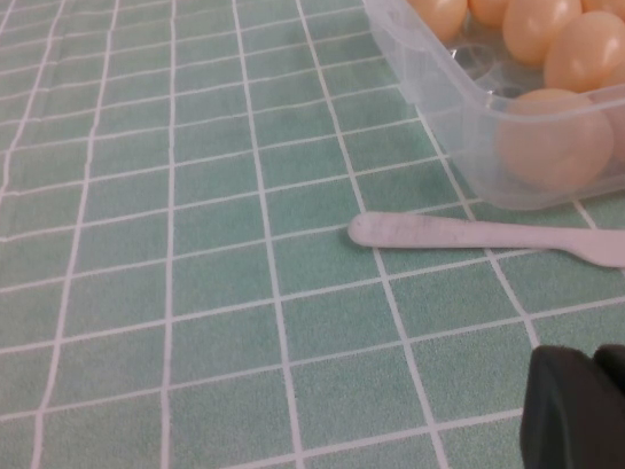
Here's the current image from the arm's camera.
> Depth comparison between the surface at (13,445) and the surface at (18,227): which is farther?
In this photo, of the surface at (13,445) and the surface at (18,227), the more distant one is the surface at (18,227).
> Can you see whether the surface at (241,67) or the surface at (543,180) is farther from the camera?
Looking at the surface at (241,67) and the surface at (543,180), the one further back is the surface at (241,67).
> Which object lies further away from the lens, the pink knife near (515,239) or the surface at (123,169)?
When the pink knife near (515,239) and the surface at (123,169) are compared by camera distance, the farther is the surface at (123,169).
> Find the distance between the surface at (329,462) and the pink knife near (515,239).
The segment joining the surface at (329,462) and the pink knife near (515,239) has a length of 13.1 centimetres.
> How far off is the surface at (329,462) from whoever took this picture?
From the lens, the surface at (329,462) is about 23.8 centimetres away.
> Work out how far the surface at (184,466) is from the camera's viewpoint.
The surface at (184,466) lies at roughly 24.7 centimetres from the camera.
